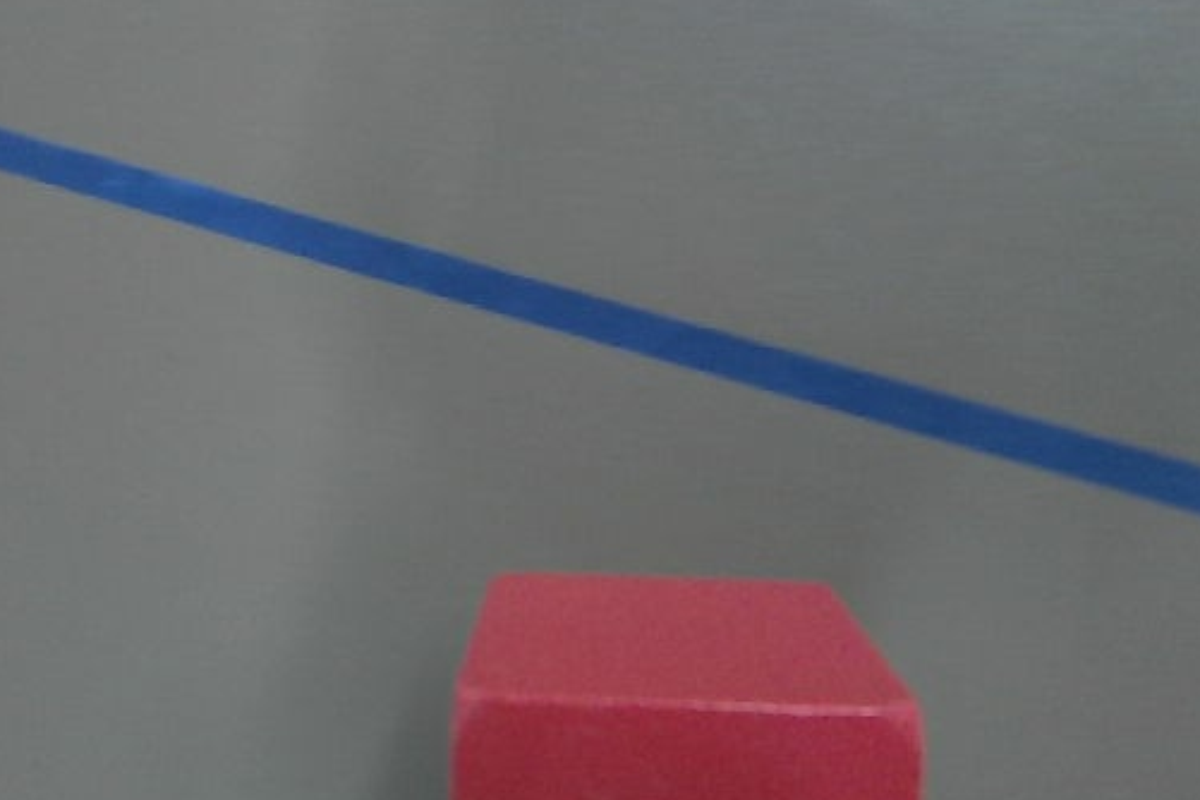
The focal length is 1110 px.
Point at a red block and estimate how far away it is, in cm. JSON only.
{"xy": [688, 753], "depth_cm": 11.9}
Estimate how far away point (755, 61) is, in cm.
24.0
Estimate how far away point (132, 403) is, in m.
0.266
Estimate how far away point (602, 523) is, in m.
0.249
